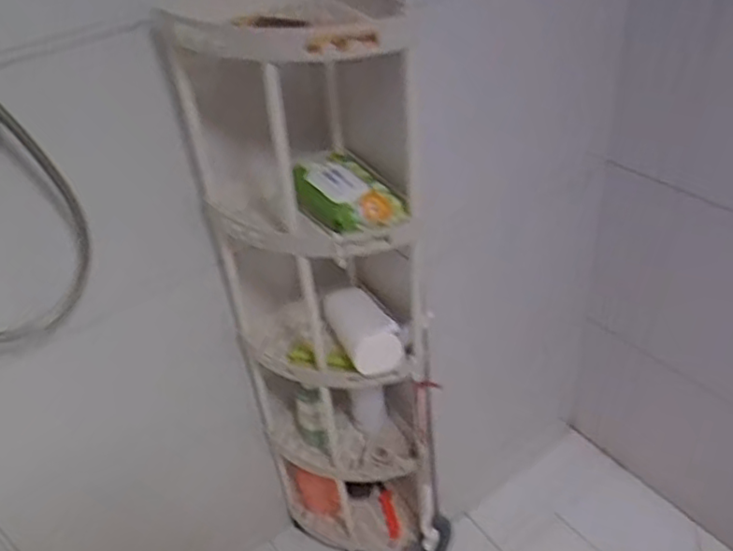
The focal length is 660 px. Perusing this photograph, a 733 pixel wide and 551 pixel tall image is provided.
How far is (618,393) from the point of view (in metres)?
1.527

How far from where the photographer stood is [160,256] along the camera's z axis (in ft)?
4.110

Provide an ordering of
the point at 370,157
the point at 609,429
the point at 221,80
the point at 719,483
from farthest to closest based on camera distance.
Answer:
the point at 609,429 → the point at 719,483 → the point at 370,157 → the point at 221,80

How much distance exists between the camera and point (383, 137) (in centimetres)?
101.3

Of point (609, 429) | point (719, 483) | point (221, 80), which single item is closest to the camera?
point (221, 80)

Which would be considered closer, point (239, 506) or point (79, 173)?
point (79, 173)

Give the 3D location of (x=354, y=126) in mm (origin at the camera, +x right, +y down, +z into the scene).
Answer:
(-18, -234, 1030)

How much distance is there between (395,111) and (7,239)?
62.9cm

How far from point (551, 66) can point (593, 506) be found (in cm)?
117.0

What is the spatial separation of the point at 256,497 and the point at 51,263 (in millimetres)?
768

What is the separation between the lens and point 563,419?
5.625ft

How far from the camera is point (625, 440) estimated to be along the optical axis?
5.206 ft

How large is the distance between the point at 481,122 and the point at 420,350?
0.388 meters

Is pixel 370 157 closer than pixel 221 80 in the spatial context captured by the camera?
No

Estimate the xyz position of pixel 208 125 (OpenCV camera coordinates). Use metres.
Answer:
(-0.225, -0.213, 0.933)

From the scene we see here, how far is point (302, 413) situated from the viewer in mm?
1301

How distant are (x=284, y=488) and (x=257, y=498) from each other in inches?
2.67

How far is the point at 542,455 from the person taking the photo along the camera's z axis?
5.547ft

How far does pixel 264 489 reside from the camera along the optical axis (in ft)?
5.061

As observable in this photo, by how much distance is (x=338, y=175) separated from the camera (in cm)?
98.1

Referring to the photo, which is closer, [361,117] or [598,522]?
[361,117]

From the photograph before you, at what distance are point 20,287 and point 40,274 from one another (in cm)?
4.1

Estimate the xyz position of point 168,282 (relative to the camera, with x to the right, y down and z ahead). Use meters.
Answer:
(-0.385, 0.014, 1.288)
